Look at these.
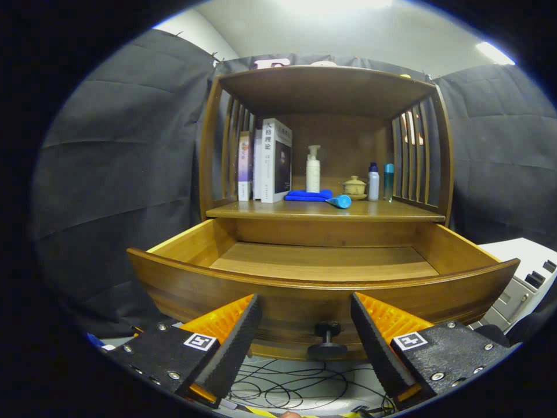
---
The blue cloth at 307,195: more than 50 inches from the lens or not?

no

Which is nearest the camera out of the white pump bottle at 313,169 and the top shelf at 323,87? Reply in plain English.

The top shelf, I think.

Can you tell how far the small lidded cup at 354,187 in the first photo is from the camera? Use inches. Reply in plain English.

Somewhere near 21.2 inches.

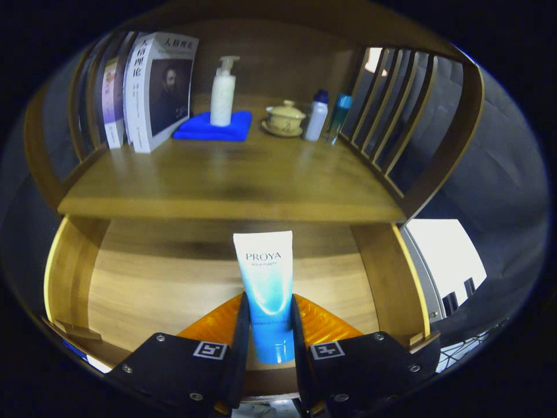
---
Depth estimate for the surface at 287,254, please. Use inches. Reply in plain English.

Its depth is about 4.9 inches.

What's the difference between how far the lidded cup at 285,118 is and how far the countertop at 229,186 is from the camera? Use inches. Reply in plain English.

3.8 inches farther.

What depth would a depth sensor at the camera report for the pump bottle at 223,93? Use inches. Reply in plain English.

That's 10.9 inches.

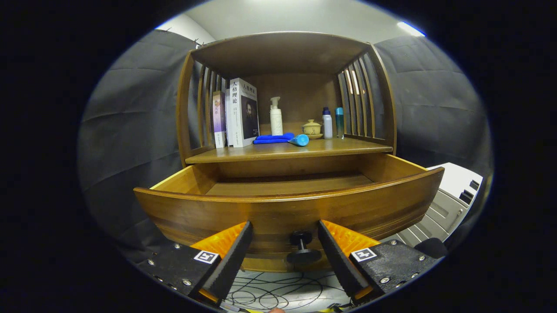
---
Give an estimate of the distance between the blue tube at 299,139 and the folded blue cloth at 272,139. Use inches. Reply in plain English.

It comes to 6.1 inches.

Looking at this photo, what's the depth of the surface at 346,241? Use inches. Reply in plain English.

Approximately 3.5 inches.

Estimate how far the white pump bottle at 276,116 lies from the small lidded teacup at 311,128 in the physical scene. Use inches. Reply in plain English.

~5.5 inches

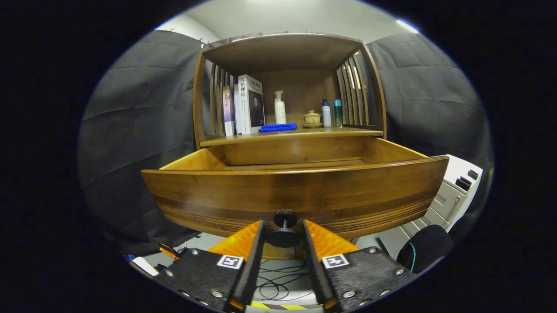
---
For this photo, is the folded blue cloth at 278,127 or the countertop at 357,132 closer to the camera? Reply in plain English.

Pretty sure it's the countertop.

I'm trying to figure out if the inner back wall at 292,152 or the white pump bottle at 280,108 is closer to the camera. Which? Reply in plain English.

The inner back wall, by the look of it.

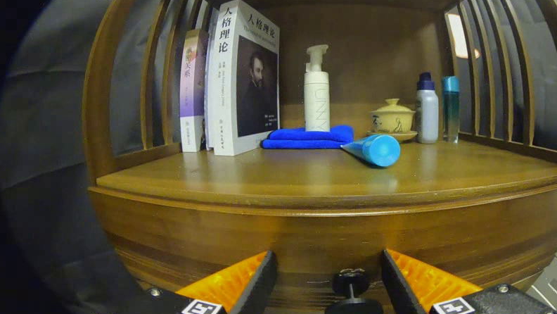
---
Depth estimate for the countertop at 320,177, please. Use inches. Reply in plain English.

The countertop at 320,177 sits about 7.2 inches away.

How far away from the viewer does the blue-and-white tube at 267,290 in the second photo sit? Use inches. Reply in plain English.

About 4.8 inches from the camera.

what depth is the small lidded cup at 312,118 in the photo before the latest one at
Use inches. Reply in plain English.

Around 21.2 inches.

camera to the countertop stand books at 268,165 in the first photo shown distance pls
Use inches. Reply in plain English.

19.6 inches, roughly.

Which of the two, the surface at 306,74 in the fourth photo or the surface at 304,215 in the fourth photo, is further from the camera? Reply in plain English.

I think the surface at 306,74 in the fourth photo.

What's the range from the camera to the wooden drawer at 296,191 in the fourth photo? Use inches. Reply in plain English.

5.4 inches, roughly.

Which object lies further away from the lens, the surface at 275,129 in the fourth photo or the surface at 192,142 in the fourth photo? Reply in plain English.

My answer is the surface at 192,142 in the fourth photo.

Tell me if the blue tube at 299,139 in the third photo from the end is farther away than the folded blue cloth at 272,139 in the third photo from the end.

no

